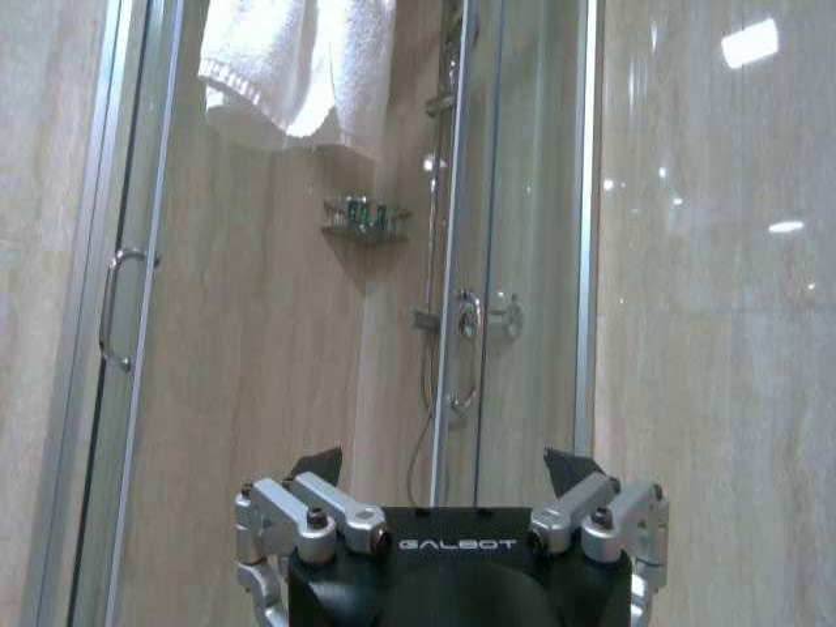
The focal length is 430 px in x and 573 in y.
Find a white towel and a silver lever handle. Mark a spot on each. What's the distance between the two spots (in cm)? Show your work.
White towel: at (294, 71), depth ≈ 53.5 cm
Silver lever handle: at (126, 254), depth ≈ 72.0 cm
Difference in the image plane ≈ 37.2 cm
Depth difference = 72.0 - 53.5 = 18.5 cm
Total distance = √(difference in the image plane² + depth difference²) = √(37.2² + 18.5²) = 41.5 cm
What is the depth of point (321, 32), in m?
0.559
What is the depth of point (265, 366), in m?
1.328
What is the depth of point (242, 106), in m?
0.546
